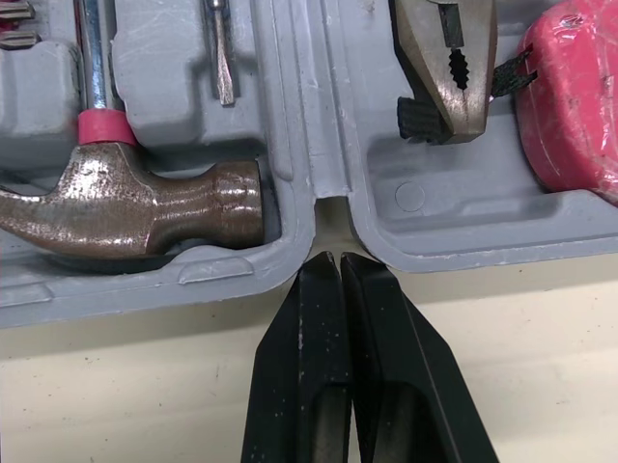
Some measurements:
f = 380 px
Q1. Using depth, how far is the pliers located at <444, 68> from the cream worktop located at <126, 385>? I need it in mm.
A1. 115 mm

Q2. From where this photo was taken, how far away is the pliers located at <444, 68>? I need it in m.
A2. 0.09 m

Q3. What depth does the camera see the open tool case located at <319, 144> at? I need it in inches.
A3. 3 in

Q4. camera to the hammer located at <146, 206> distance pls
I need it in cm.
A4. 8 cm

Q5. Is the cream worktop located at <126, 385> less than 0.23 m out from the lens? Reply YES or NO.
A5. YES

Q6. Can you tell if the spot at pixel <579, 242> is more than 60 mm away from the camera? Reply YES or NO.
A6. YES

